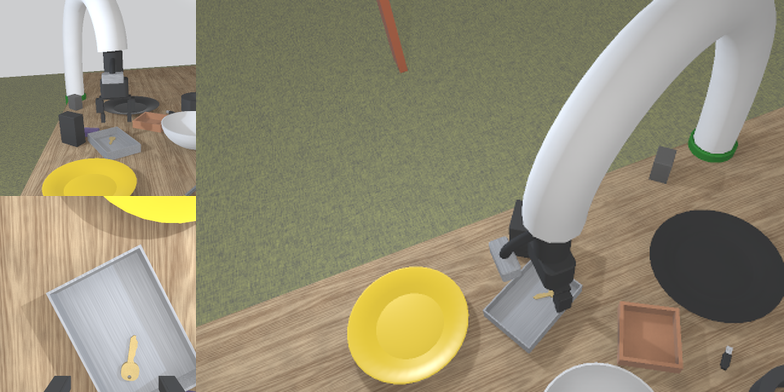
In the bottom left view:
Query: What's the distance to the key at (130, 364) from the camera position? Measure in centimetres.
Result: 18.1
Query: Are the camera and point (121, 386) less than 40 centimeters apart?
Result: Yes.
Query: Give an estimate of the distance between point (98, 391) and the key at (130, 364). Measure in centimetres.
Result: 3.9
Query: how far is the tray at (111, 326) from point (121, 386) in real life
Measure in centimetres.
Result: 6.2
Query: Tell me the distance from the camera to the tray at (111, 326). Measure in centimetres.
Result: 18.5
